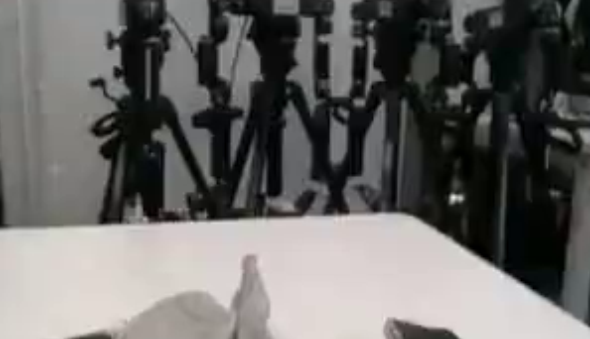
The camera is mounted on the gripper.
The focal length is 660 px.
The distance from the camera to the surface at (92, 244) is 62 cm.
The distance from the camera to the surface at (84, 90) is 157 cm.
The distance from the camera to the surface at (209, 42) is 121 cm.
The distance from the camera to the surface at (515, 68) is 147 cm.
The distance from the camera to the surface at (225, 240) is 64 cm.
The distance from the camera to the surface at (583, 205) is 140 cm.
